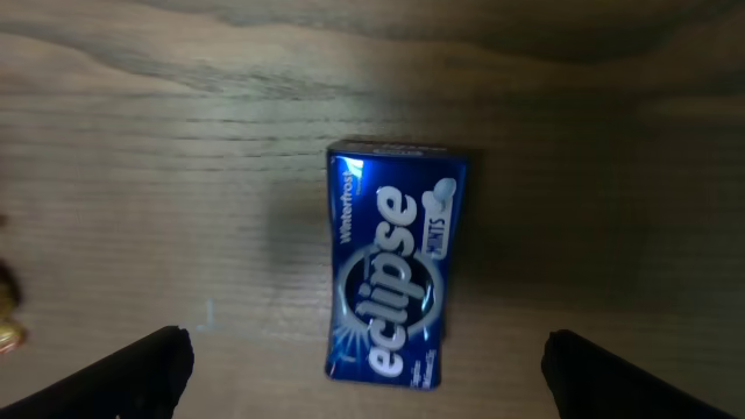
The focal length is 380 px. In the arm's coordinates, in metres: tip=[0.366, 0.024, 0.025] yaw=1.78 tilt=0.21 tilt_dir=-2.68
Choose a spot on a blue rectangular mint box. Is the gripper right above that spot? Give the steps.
Blue rectangular mint box: pixel (394, 277)
Going straight down, the gripper lands at: (374, 300)
Offset right in the image ≈ 0.005 m
Offset up in the image ≈ 0.008 m
Image right, in the arm's axes = (cos(yaw), sin(yaw)) = (cos(1.78), sin(1.78)) = (-0.208, 0.978)
Image up, in the arm's axes = (-sin(yaw), cos(yaw)) = (-0.978, -0.208)
Move = offset right × image right + offset up × image up = 0.005 × (-0.208, 0.978) + 0.008 × (-0.978, -0.208) = (-0.009, 0.003) m
Goal = tip + move = (0.366, 0.024) + (-0.009, 0.003) = (0.357, 0.027) m
Length of the move = √((-0.009)² + 0.003²) = 0.009 m
Lined up (within 0.02 m)? 0.009 < 0.02, so yes
